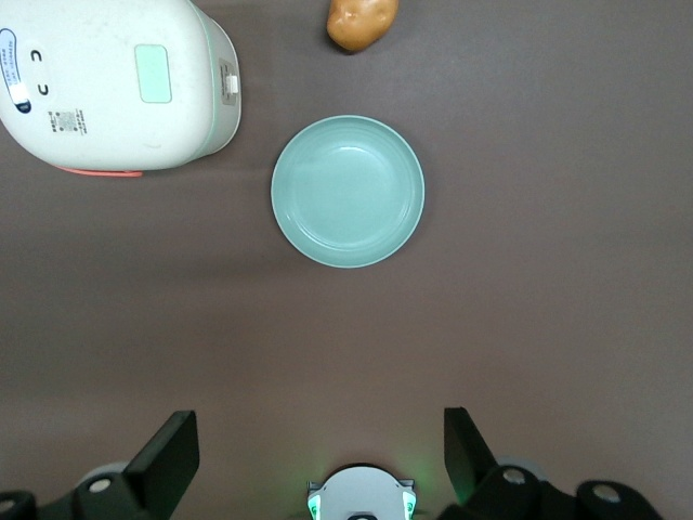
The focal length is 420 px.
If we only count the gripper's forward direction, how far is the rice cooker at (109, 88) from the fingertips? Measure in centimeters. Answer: The rice cooker at (109, 88) is 21.4 centimeters ahead.
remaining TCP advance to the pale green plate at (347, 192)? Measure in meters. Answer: 0.415 meters from the fingertips.
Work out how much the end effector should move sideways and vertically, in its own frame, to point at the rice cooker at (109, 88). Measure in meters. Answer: The gripper should go 0.194 meters to the left and 0.172 meters up.
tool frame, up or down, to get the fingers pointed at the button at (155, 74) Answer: To aim directly at the button at (155, 74), the end effector must shift, in its own frame, up.
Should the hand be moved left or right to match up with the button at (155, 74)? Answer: Pretty sure it's left.
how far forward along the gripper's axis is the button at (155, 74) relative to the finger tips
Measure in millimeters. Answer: Still 213 millimeters.
